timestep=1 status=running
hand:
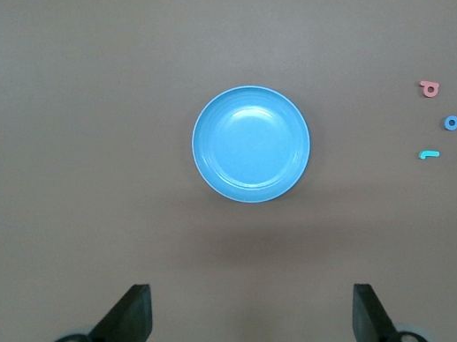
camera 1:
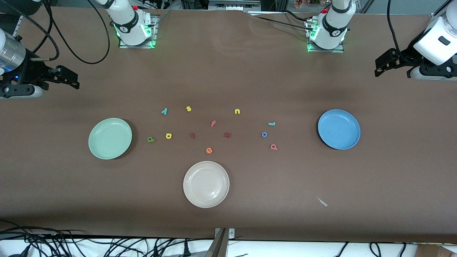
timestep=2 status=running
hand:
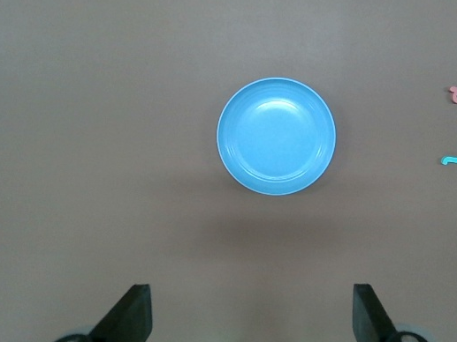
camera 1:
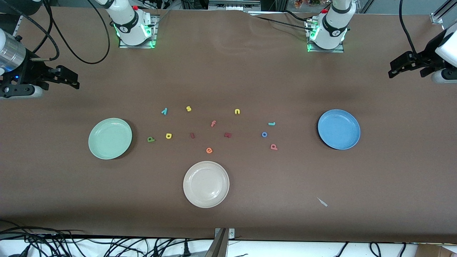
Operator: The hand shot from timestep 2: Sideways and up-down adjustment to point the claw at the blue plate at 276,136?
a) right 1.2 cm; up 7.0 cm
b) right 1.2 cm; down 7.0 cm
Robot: a
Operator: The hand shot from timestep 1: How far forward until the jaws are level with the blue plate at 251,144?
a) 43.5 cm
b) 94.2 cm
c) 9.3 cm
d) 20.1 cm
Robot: a
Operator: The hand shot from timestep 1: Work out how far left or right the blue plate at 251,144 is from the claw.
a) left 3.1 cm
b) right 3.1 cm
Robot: a
